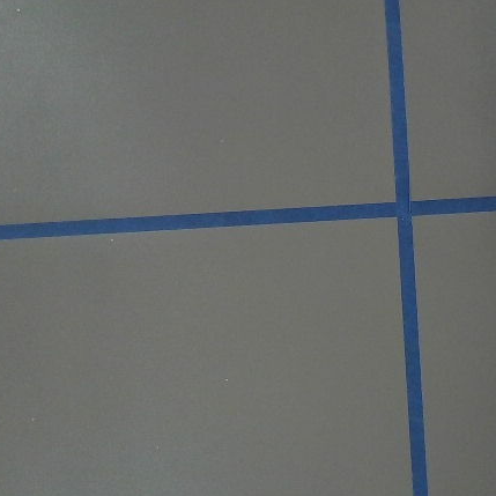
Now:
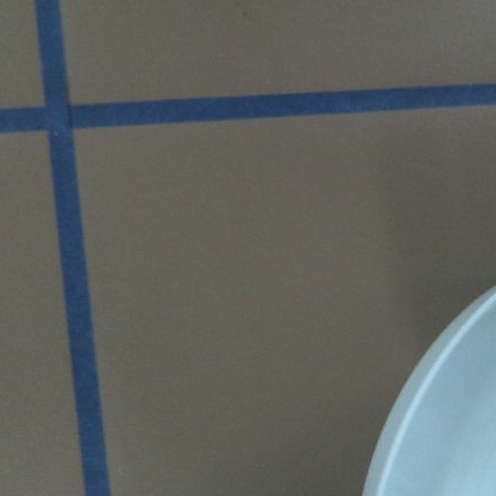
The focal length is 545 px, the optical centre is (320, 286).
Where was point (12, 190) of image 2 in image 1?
[374, 253]
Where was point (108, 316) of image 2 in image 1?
[428, 333]
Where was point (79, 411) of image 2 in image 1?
[409, 391]
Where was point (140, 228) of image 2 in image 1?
[450, 279]
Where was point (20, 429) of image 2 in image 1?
[374, 399]
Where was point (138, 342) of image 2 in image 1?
[446, 351]
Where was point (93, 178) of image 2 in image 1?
[423, 247]
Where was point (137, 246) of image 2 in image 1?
[448, 291]
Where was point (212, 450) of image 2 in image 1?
[489, 421]
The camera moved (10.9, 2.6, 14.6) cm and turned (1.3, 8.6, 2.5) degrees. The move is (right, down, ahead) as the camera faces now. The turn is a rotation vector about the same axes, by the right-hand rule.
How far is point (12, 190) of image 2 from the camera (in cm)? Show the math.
Match in image 1: (374, 253)
Lens distortion: small
Without the rotation = (374, 253) rotated by (-1.3, -8.6, -2.5) degrees = (291, 265)
Parallax in x = 291 - 12 = 279 px
Pixels from centre = 291 - 320 = -29 px
Depth = (focal length × move right - pixels from centre × move ahead) / parallax = (545 × 10.9 - (-29) × 14.6) / 279 = (5940.5 - (-423.4)) / 279 = 6363.9 / 279 = 22.8 cm
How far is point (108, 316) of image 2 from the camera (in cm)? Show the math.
Match in image 1: (428, 333)
Lens distortion: small
Without the rotation = (428, 333) rotated by (-1.3, -8.6, -2.5) degrees = (347, 342)
Parallax in x = 347 - 108 = 239 px
Pixels from centre = 347 - 320 = 27 px
Depth = (focal length × move right - pixels from centre × move ahead) / parallax = (545 × 10.9 - 27 × 14.6) / 239 = (5940.5 - 394.2) / 239 = 5546.3 / 239 = 23.2 cm
